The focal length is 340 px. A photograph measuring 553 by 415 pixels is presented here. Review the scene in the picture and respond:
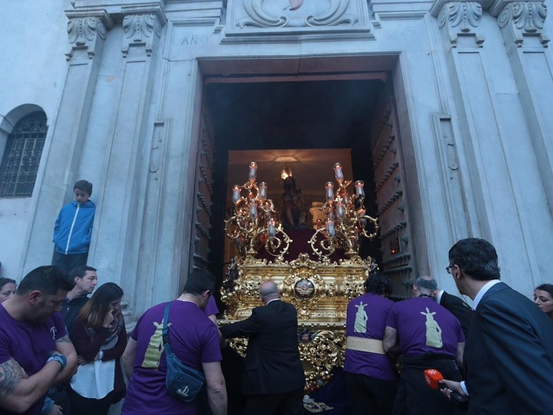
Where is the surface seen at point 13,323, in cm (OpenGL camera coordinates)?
(-152, -67, -192)

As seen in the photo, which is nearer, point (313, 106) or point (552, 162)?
point (552, 162)

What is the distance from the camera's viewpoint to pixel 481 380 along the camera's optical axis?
5.67 ft

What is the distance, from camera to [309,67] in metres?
6.52

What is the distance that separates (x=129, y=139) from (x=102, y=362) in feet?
11.6

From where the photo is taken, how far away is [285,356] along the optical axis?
3.25 metres

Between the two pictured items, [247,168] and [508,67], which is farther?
[247,168]

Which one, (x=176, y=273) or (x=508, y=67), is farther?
(x=508, y=67)

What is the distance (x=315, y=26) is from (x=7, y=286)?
616 centimetres

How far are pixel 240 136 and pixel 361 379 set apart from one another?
329 inches

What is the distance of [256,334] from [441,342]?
67.2 inches

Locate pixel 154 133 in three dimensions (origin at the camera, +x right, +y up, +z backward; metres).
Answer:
(-2.05, 1.25, -5.68)

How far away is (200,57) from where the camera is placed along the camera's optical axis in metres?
6.18

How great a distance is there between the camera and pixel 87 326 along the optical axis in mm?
2969

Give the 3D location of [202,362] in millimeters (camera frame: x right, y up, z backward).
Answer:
(-552, -1146, -2517)

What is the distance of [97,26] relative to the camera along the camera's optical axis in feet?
19.7

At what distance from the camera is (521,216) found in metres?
4.99

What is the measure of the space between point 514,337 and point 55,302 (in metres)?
2.47

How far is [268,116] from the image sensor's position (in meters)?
10.1

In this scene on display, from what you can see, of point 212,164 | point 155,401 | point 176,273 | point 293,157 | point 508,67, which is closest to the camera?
point 155,401

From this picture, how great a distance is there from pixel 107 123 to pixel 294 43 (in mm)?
3610

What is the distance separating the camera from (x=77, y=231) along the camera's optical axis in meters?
4.86

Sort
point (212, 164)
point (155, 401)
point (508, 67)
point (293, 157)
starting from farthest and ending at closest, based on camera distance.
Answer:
point (293, 157) → point (212, 164) → point (508, 67) → point (155, 401)
